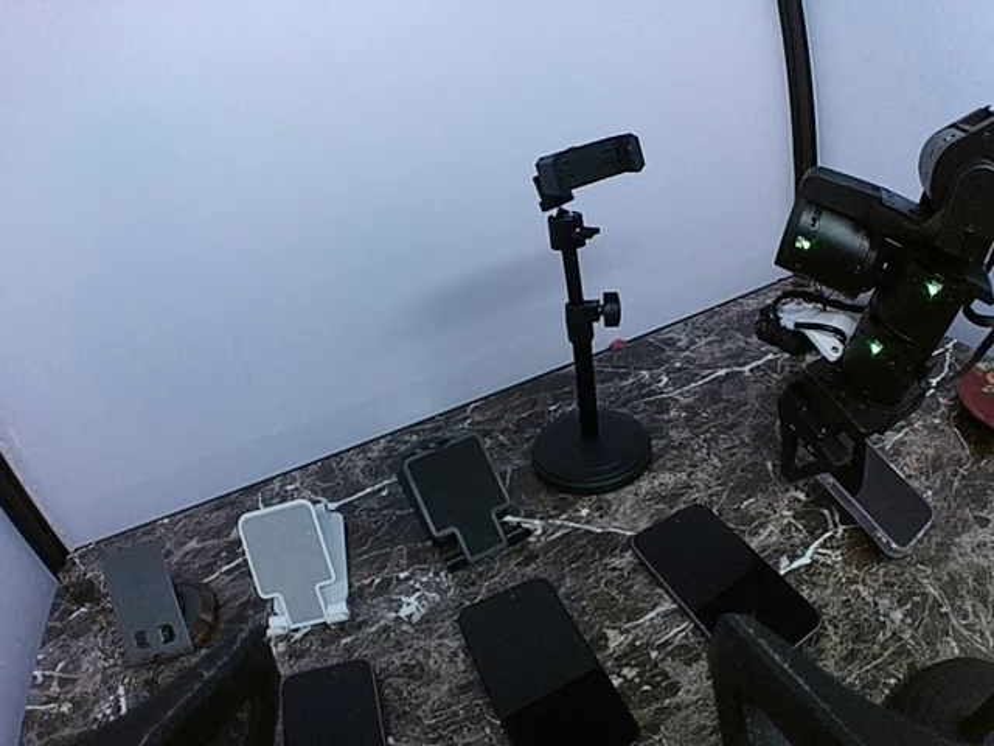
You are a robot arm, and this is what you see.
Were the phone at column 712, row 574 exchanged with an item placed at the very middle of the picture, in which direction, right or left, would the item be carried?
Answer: Right.
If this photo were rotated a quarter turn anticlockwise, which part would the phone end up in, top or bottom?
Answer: Top.
